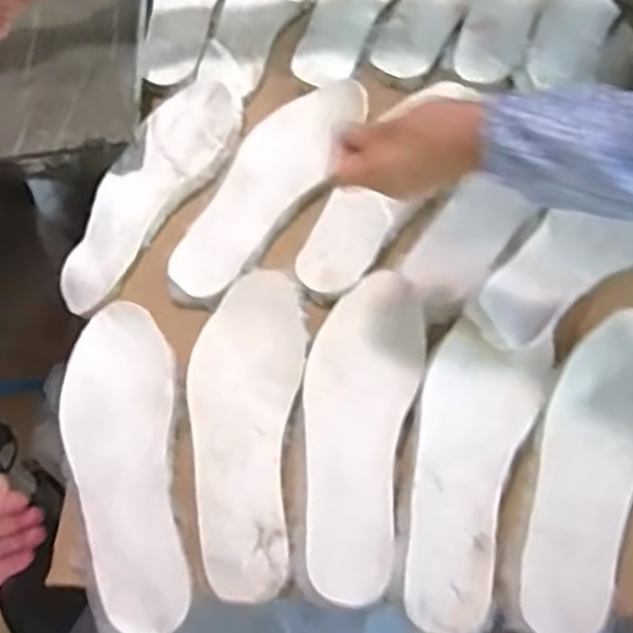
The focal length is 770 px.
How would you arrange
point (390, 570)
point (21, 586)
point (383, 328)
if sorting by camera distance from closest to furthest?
point (390, 570) < point (383, 328) < point (21, 586)

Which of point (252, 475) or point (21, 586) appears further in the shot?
point (21, 586)

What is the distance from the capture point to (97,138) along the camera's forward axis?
0.757 meters

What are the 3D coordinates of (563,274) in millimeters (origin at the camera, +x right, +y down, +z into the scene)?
(218, -36, 691)

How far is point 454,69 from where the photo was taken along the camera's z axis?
816 millimetres

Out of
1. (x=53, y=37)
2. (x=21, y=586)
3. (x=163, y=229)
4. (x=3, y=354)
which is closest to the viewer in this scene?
(x=163, y=229)

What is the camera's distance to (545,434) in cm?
60.8

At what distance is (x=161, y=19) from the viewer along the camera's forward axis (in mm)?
884

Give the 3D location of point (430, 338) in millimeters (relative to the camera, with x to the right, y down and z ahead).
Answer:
(97, 19, 659)

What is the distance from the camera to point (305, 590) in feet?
1.865

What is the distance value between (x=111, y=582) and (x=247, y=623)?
492 mm

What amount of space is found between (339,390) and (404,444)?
0.071 metres

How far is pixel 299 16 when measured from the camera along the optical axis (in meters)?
0.880

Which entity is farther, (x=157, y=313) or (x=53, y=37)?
(x=53, y=37)

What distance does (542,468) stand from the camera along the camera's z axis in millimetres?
597

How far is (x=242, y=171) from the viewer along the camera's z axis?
2.530 feet

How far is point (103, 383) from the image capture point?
0.642 meters

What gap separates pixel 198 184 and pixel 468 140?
0.325 meters

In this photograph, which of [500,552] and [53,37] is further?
[53,37]

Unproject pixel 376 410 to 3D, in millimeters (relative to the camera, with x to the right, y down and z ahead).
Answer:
(49, 78, 635)

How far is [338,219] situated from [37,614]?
0.886 metres

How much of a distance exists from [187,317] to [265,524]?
21.7cm

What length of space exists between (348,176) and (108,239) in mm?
292
